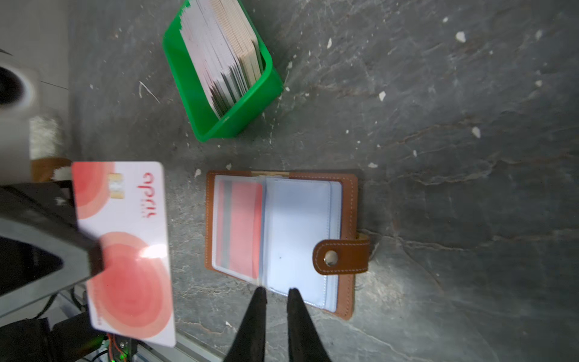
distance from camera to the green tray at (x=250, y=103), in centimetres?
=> 17.5 cm or so.
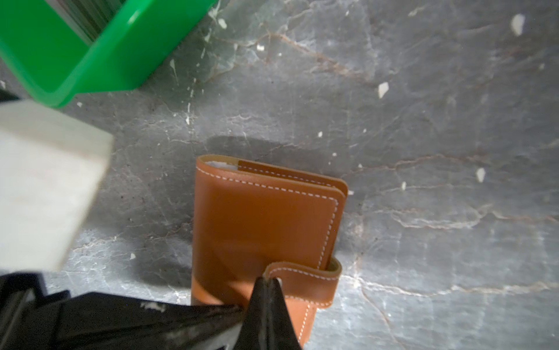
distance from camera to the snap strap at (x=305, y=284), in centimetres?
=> 9.8 cm or so.
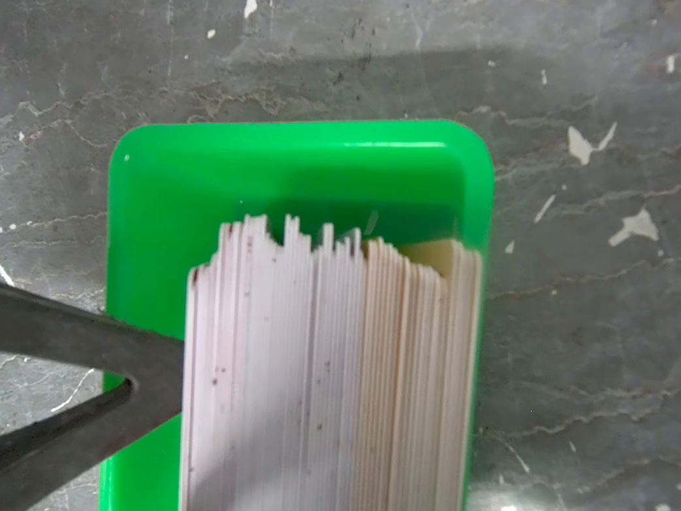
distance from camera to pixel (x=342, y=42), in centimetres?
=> 14.1 cm or so.
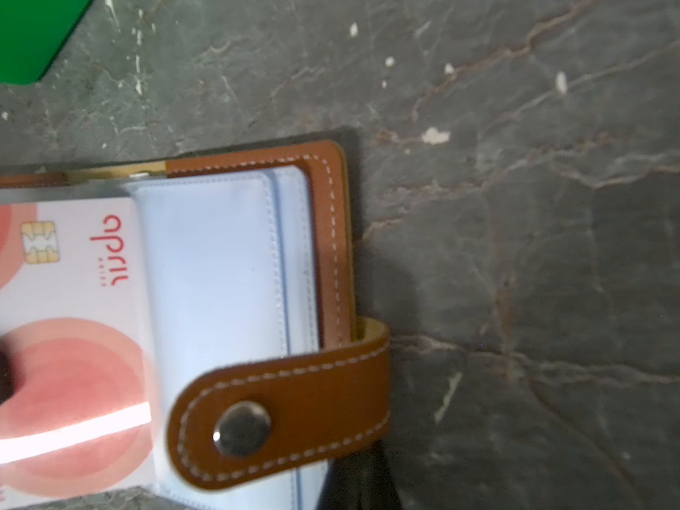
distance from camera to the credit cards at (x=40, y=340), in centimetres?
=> 10.9 cm or so.
